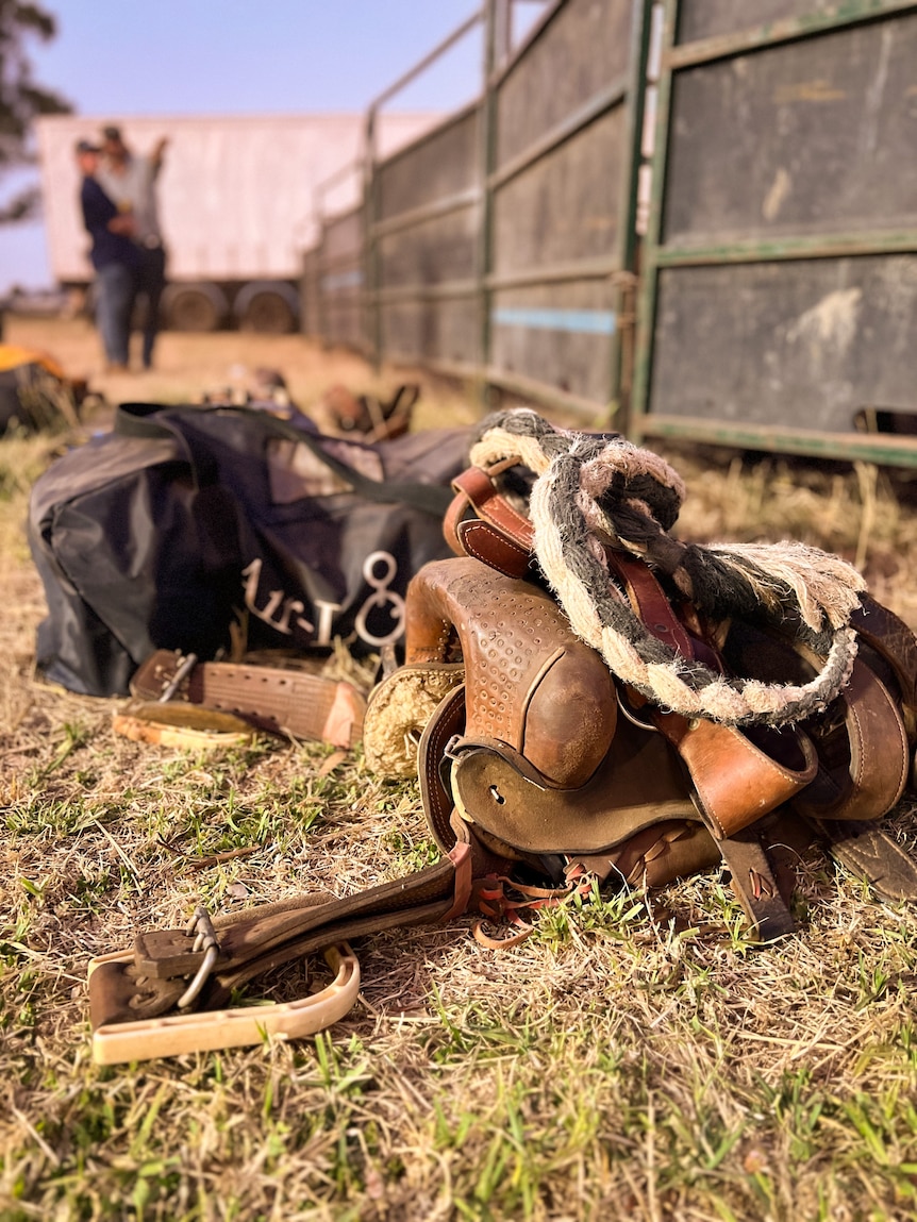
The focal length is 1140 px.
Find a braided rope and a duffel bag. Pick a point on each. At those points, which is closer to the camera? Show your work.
Braided rope: at (710, 574), depth ≈ 120.2 cm
Duffel bag: at (230, 539), depth ≈ 152.5 cm
Comparison: 120.2 < 152.5
Closer: braided rope
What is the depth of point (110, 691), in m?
1.517
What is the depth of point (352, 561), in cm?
156.1
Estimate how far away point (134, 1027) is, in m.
0.972
